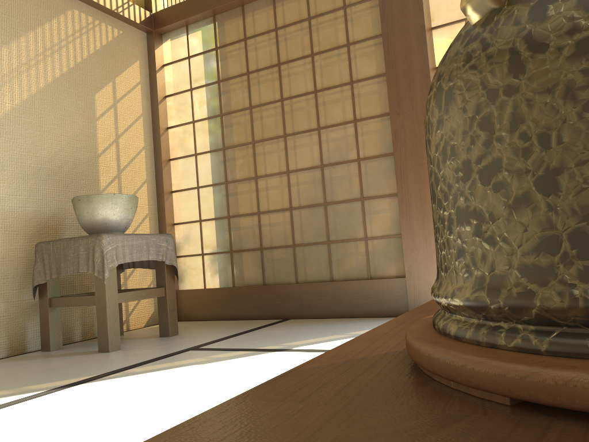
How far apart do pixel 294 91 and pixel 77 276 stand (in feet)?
6.05

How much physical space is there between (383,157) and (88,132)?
193 cm

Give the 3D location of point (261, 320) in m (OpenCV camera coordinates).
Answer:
(-0.22, 0.65, 3.36)

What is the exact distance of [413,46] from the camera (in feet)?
9.79

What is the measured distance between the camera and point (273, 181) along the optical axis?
351cm

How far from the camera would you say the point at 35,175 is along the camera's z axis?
2994 millimetres

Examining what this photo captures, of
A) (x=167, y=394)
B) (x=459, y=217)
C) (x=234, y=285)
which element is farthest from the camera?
(x=234, y=285)

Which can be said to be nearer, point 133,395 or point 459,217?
point 459,217

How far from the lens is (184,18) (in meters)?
3.80

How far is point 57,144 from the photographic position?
10.3 feet

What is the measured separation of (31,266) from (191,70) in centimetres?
184

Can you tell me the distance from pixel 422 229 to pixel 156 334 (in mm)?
1690

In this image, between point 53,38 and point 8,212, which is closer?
point 8,212

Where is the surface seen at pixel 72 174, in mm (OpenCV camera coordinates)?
(-1400, -292, 3222)

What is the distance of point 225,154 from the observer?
3.70 meters

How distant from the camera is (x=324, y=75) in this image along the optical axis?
3.35 metres

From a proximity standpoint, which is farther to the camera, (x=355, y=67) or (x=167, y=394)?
(x=355, y=67)

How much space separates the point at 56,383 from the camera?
190cm

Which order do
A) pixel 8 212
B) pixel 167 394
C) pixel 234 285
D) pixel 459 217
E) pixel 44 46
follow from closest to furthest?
pixel 459 217 → pixel 167 394 → pixel 8 212 → pixel 44 46 → pixel 234 285

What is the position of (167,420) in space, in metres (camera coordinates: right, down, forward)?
(-0.33, 0.51, 1.31)

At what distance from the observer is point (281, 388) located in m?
0.20

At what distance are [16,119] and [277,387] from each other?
322cm

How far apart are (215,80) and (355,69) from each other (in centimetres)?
110
